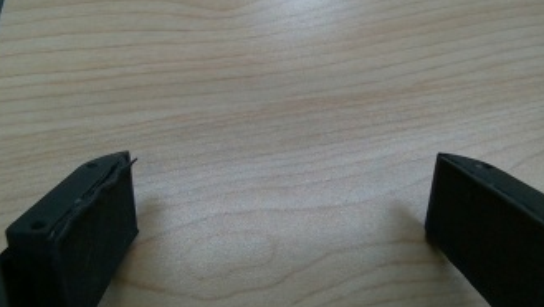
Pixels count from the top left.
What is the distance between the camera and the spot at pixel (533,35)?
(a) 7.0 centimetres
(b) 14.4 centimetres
b
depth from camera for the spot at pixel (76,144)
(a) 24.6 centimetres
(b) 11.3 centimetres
b
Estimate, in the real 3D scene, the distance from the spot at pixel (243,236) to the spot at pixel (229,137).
3.3 centimetres
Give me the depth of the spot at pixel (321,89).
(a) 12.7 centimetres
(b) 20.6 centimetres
a
